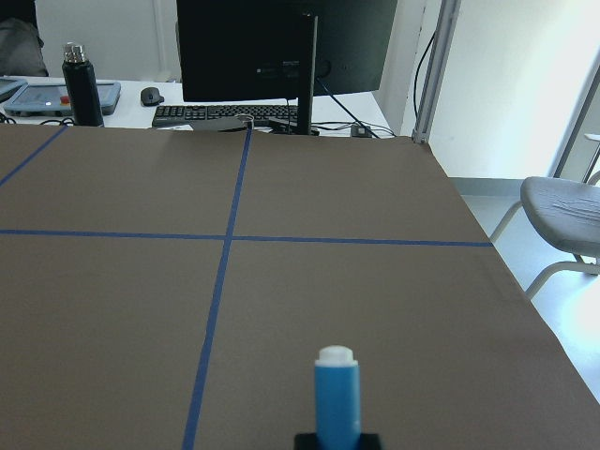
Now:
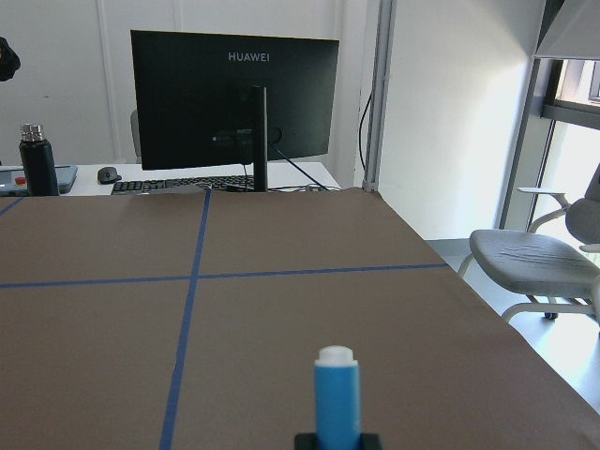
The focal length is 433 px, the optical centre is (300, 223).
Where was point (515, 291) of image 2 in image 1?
[561, 248]
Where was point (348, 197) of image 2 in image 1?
[395, 148]
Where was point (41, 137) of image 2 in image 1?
[83, 58]
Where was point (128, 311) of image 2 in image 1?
[163, 273]
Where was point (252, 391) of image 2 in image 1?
[276, 377]
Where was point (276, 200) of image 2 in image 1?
[318, 146]
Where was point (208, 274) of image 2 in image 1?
[242, 235]
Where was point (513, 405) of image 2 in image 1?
[536, 423]
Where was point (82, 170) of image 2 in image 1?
[125, 87]
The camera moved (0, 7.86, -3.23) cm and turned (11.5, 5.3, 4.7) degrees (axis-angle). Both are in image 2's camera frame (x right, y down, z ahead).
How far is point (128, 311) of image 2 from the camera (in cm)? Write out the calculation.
Same point in image 1: (163, 273)
Lens distortion: small
Corrected for the turn = (163, 273) rotated by (-11.5, -5.3, -4.7) degrees = (118, 382)
Shift in y = 382 - 311 = 71 px
Pixels from centre = 382 - 223 = 159 px
Depth = (focal length * move down - pixels from centre * move ahead) / shift = (433 * 7.86 - 159 * (-3.23)) / 71 = (3403.38 - (-513.57)) / 71 = 3916.95 / 71 = 55.2 cm
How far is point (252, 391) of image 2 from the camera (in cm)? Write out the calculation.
Same point in image 1: (276, 377)
Lens distortion: small
Corrected for the turn = (276, 377) rotated by (-11.5, -5.3, -4.7) degrees = (249, 489)
Shift in y = 489 - 391 = 98 px
Pixels from centre = 489 - 223 = 266 px
Depth = (focal length * move down - pixels from centre * move ahead) / shift = (433 * 7.86 - 266 * (-3.23)) / 98 = (3403.38 - (-859.18)) / 98 = 4262.56 / 98 = 43.5 cm
